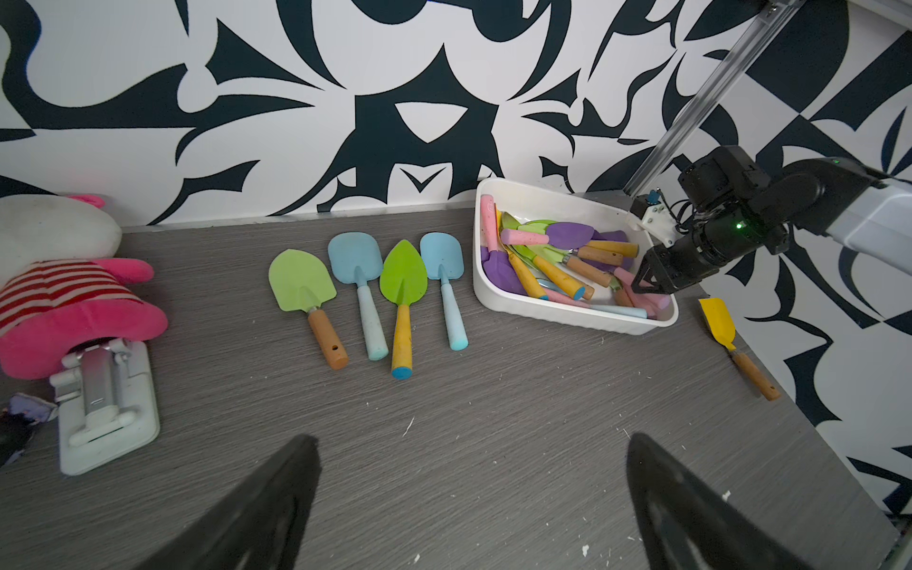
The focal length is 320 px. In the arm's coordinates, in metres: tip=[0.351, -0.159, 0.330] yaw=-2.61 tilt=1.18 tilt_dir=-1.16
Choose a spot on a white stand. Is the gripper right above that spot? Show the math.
White stand: at (106, 394)
Spot straight below the gripper: (386, 527)
Gap right in the picture: about -0.284 m
Gap up in the picture: about 0.093 m
Picture right, in the arm's axes = (cos(yaw), sin(yaw)) = (cos(-2.61), sin(-2.61)) = (-0.862, -0.507)
Picture up, in the arm's axes = (-sin(yaw), cos(yaw)) = (0.507, -0.862)
Move = gap right * picture right + gap up * picture up = -0.284 * (-0.862, -0.507) + 0.093 * (0.507, -0.862) = (0.292, 0.064) m
Target = tip + move = (0.351, -0.159) + (0.292, 0.064) = (0.643, -0.095) m
Length of the move = sqrt(0.292^2 + 0.064^2) = 0.299 m
Lined up (within 0.02 m)? 0.299 >= 0.02, so no
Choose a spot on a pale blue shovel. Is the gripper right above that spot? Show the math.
Pale blue shovel: at (356, 260)
Spot straight below the gripper: (386, 527)
Gap right in the picture: about -0.093 m
Gap up in the picture: about 0.305 m
Picture right, in the arm's axes = (cos(yaw), sin(yaw)) = (cos(-2.61), sin(-2.61)) = (-0.862, -0.507)
Picture up, in the arm's axes = (-sin(yaw), cos(yaw)) = (0.507, -0.862)
Move = gap right * picture right + gap up * picture up = -0.093 * (-0.862, -0.507) + 0.305 * (0.507, -0.862) = (0.235, -0.216) m
Target = tip + move = (0.351, -0.159) + (0.235, -0.216) = (0.586, -0.375) m
Length of the move = sqrt(0.235^2 + (-0.216)^2) = 0.319 m
Lined up (within 0.02 m)? 0.319 >= 0.02, so no
